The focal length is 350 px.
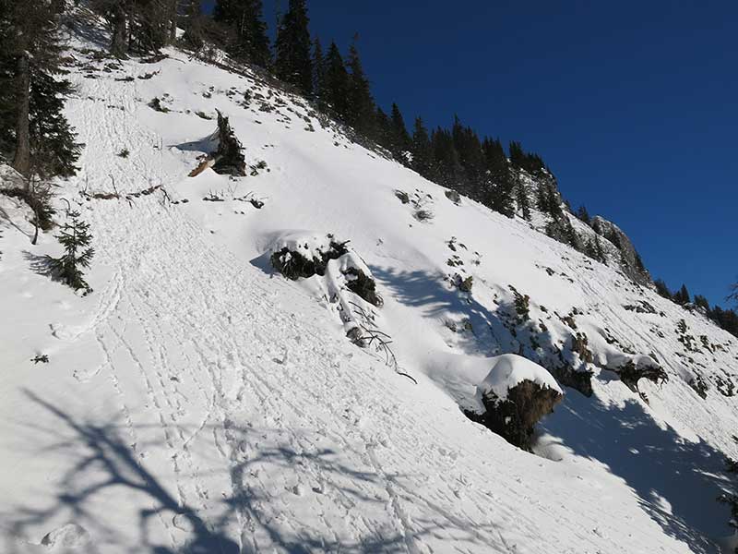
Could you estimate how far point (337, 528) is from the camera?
13.1ft

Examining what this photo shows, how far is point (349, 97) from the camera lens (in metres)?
44.8

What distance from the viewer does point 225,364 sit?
6.68 meters

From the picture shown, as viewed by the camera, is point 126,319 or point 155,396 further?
point 126,319

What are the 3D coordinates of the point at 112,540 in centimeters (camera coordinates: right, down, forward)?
(-227, 233, 306)

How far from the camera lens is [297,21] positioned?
1873 inches

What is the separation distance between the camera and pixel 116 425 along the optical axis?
4.33 meters

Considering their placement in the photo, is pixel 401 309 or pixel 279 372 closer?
pixel 279 372

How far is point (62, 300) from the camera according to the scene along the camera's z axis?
676 centimetres

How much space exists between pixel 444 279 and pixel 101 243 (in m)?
11.9

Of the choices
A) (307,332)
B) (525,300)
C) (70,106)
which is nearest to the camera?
(307,332)

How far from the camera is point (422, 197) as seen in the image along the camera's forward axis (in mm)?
21125

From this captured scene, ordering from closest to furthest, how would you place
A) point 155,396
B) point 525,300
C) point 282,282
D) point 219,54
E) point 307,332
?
point 155,396 < point 307,332 < point 282,282 < point 525,300 < point 219,54

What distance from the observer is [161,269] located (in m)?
10.0

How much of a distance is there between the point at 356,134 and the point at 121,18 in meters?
22.0

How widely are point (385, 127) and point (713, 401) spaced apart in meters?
50.4

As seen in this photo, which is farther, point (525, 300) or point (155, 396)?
point (525, 300)

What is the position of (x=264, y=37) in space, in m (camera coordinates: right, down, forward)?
(-14.33, -32.76, 47.41)

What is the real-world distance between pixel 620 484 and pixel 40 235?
54.1 ft

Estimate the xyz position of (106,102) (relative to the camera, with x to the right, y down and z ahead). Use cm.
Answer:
(-1676, -1117, 2212)

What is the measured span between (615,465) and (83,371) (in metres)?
13.5

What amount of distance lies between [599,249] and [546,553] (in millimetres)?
62661

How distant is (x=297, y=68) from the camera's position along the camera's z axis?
46.2m
